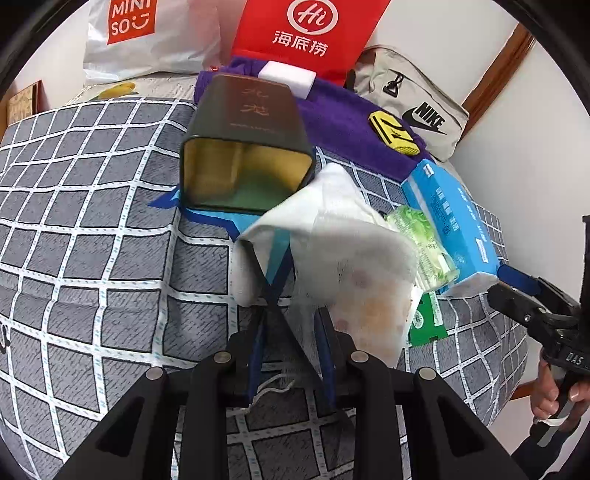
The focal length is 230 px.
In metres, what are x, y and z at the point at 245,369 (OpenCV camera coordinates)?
(-0.015, 0.038, 0.069)

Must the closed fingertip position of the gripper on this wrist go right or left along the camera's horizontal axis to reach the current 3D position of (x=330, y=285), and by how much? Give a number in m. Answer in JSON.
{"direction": "right", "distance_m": 0.023}

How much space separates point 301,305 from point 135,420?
9.9 cm

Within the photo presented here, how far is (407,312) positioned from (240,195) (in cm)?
14.1

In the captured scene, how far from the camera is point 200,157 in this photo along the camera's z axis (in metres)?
0.110

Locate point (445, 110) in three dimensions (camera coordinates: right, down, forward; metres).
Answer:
(0.363, -0.342, 0.356)

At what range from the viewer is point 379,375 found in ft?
0.198

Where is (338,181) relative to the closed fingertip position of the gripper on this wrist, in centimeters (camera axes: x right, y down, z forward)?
(3.3, -8.7, 2.0)

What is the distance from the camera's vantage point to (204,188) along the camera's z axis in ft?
0.433

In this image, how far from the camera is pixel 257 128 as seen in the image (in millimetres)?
114

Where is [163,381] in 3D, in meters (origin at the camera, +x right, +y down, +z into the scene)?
(-0.043, 0.042, 0.059)

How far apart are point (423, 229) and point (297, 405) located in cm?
16.4

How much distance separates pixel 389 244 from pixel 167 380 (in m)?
0.125

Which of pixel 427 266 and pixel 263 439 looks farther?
pixel 427 266

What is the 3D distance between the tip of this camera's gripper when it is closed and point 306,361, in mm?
29

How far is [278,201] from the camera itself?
15.6 cm

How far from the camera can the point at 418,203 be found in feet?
0.766

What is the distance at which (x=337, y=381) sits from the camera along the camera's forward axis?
0.206 feet

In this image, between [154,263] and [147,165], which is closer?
[154,263]

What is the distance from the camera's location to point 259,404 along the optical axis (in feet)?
0.331

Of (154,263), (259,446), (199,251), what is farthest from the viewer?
(199,251)

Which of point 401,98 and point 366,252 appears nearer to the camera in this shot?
point 366,252

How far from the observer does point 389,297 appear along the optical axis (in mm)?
139

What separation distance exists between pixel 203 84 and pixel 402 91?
397mm

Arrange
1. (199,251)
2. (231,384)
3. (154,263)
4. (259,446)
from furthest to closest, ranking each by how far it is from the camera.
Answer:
(199,251)
(154,263)
(259,446)
(231,384)

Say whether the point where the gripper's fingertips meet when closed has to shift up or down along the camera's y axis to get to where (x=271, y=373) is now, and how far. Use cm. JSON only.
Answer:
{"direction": "down", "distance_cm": 2.9}

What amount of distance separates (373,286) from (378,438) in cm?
10.5
